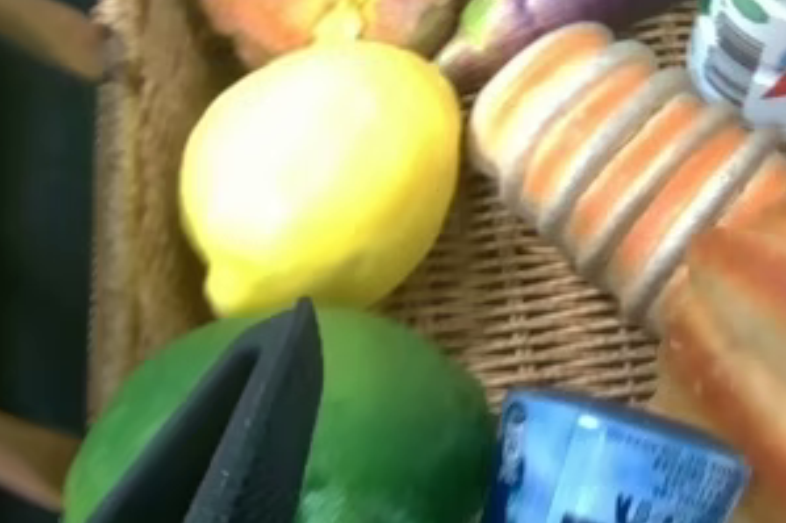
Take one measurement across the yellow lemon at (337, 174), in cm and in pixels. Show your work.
Actual span ≈ 7.2 cm
Edge pixels: (180, 187), (458, 165)
Span in pixels = √((458 - 180)² + (187 - 165)²) = 279 px
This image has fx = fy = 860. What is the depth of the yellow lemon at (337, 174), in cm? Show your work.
Distance from the camera = focal length × actual span / span in pixels = 860 × 7.2 / 279 = 22.2 cm
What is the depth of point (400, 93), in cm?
21.7
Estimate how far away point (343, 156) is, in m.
0.208
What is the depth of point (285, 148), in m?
0.206
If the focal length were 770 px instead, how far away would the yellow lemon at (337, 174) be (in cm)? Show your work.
Distance from the camera = focal length × actual span / span in pixels = 770 × 7.2 / 279 = 19.9 cm
